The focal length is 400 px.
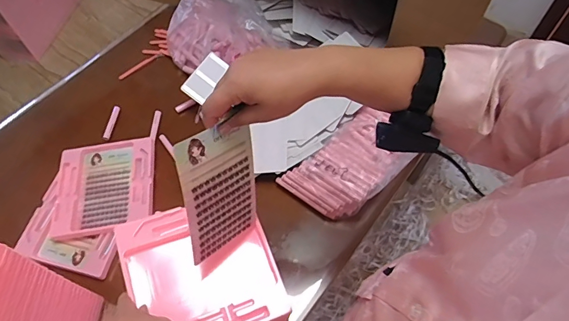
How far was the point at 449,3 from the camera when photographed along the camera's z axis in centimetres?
71.6

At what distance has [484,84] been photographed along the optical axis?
1.366 ft

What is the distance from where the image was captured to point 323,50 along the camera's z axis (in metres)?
0.421

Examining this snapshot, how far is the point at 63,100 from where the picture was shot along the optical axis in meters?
0.982

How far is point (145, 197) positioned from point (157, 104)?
30.2 cm

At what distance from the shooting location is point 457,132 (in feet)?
1.485

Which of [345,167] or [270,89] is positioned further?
[345,167]

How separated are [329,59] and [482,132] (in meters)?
0.184

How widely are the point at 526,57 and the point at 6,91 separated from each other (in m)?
2.435

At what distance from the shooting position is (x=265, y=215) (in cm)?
84.5

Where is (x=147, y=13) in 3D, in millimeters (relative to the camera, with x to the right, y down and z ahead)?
(-845, -906, 2488)

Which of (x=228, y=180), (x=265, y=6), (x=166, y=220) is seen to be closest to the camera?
(x=228, y=180)

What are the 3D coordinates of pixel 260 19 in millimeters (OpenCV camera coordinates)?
(-53, -309, 882)

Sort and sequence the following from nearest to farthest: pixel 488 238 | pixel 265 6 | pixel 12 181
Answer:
1. pixel 488 238
2. pixel 12 181
3. pixel 265 6

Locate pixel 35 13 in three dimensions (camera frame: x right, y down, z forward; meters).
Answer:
(-1.329, -0.783, 2.150)

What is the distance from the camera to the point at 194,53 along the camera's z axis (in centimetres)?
98.6

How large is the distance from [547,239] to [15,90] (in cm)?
247.2

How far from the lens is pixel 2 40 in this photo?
6.825ft

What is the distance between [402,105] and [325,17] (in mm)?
616

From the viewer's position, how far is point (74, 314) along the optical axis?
2.162ft

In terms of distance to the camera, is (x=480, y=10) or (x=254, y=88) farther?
(x=480, y=10)

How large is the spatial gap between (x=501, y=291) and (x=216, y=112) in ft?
1.001

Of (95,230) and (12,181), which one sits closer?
(95,230)
